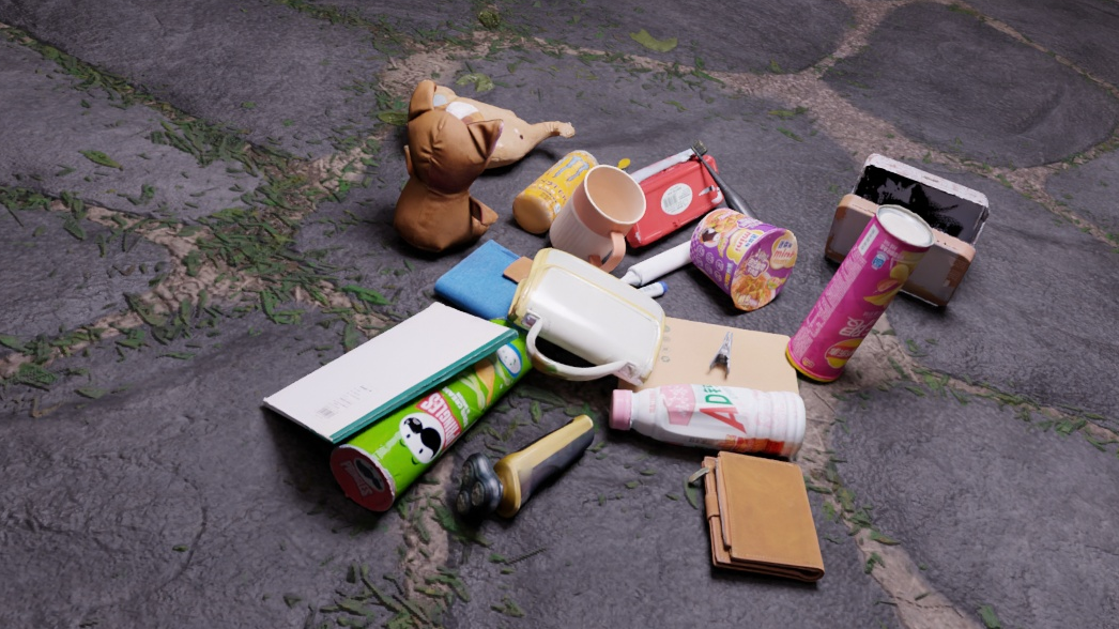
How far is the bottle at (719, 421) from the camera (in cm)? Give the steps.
Endpoints: (609, 407), (806, 427)
True size ≈ 20.4 cm
Size in pixels = √((806 - 609)² + (427 - 407)²) = 198 px
Focal length ≈ 980 px
Distance = focal length · true size / size in pixels = 980 · 20.4 / 198 = 101.0 cm
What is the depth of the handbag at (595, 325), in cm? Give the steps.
Endpoints: (512, 298), (660, 347)
True size ≈ 16.2 cm
Size in pixels = √((660 - 512)² + (347 - 298)²) = 156 px
Distance = focal length · true size / size in pixels = 980 · 16.2 / 156 = 101.8 cm
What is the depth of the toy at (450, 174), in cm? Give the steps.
Endpoints: (434, 82), (412, 246)
True size ≈ 19.5 cm
Size in pixels = √((434 - 412)² + (246 - 82)²) = 165 px
Distance = focal length · true size / size in pixels = 980 · 19.5 / 165 = 115.8 cm
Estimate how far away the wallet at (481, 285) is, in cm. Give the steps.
Endpoints: (435, 282), (507, 316)
True size ≈ 9.2 cm
Size in pixels = √((507 - 435)² + (316 - 282)²) = 80 px
Distance = focal length · true size / size in pixels = 980 · 9.2 / 80 = 112.7 cm
